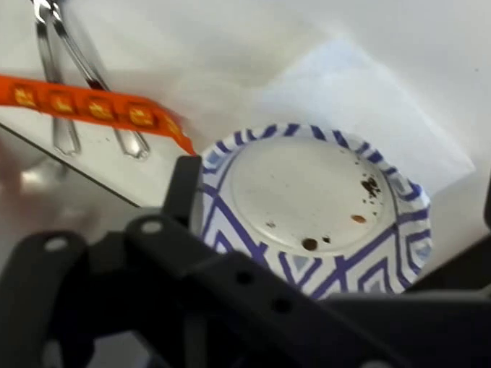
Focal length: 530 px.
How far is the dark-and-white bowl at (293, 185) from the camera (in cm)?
31.7
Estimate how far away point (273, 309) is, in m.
0.08
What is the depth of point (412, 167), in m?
0.33
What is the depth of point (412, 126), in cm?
31.0
